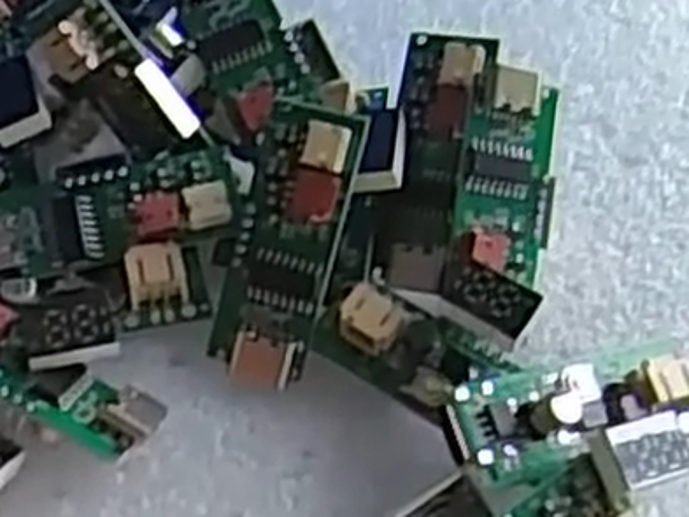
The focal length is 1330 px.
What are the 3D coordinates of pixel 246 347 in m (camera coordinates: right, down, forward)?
(-0.014, 0.012, 0.186)

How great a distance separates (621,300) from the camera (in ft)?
0.67

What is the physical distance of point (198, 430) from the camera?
18.1 centimetres

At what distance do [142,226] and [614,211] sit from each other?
0.08 m

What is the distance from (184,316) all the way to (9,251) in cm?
2.6

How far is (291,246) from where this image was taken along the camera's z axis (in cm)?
18.7

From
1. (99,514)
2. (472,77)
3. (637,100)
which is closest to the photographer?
(99,514)

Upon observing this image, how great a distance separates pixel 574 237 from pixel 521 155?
0.072 ft

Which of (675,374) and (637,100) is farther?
(637,100)

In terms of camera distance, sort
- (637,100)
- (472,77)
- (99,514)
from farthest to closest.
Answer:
(637,100) > (472,77) > (99,514)

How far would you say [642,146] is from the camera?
0.732 ft

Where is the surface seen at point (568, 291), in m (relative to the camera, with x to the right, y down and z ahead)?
(0.034, 0.005, 0.203)

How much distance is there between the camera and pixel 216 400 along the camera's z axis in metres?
0.18

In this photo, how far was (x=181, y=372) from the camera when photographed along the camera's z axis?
18.7cm

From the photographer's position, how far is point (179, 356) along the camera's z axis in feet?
0.62

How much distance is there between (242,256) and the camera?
0.19 metres

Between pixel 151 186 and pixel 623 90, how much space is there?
0.289 feet

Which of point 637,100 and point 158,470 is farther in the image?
point 637,100

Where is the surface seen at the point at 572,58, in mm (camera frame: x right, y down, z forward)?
(40, -36, 237)

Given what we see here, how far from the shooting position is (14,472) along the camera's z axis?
0.567ft

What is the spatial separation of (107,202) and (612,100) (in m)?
0.09

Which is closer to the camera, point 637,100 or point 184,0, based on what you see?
point 184,0
